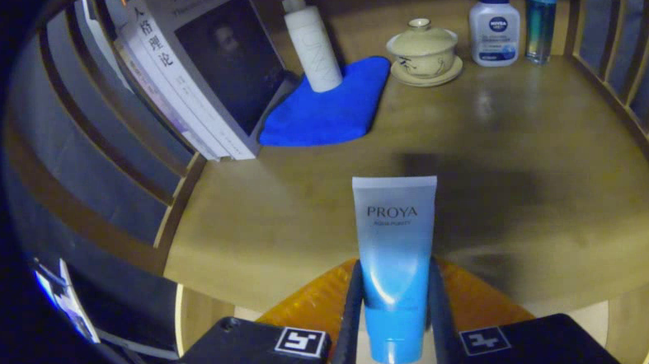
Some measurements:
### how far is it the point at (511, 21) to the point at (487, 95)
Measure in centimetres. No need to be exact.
11

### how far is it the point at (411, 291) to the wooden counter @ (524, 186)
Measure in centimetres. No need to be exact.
13

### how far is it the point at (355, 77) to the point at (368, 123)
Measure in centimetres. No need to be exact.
10

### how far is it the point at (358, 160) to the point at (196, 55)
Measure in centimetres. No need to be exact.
20

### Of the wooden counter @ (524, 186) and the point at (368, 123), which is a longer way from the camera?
point at (368, 123)

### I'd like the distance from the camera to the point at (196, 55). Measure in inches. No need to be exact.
8

